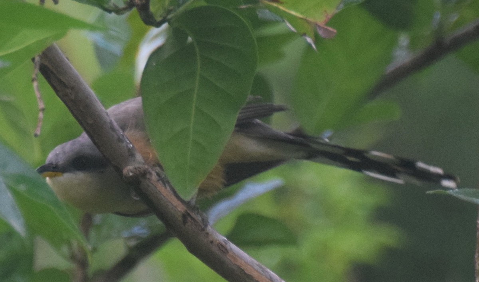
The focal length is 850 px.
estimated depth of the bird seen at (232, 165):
67 centimetres
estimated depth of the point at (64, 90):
45 centimetres
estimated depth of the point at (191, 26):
45 centimetres
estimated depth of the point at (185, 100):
46 centimetres
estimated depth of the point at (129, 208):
62 centimetres
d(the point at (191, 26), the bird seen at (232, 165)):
24 centimetres
